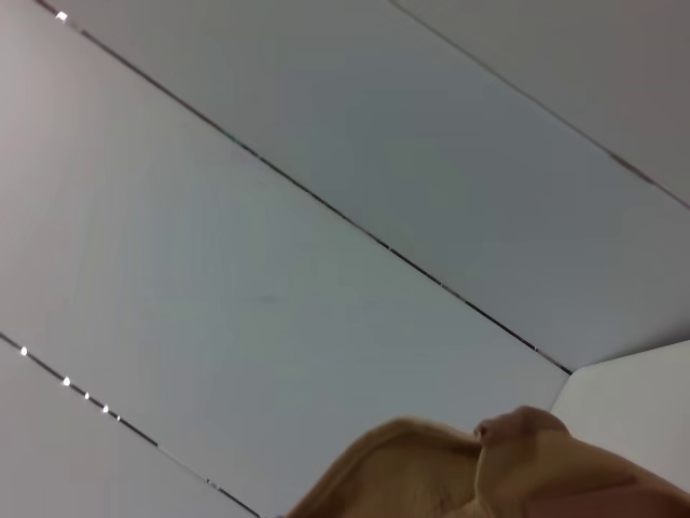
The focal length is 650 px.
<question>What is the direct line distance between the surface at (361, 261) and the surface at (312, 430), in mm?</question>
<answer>Around 243 mm</answer>
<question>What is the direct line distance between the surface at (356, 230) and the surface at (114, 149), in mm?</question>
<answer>Around 357 mm</answer>
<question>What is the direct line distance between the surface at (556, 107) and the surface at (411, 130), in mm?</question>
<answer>Around 178 mm</answer>
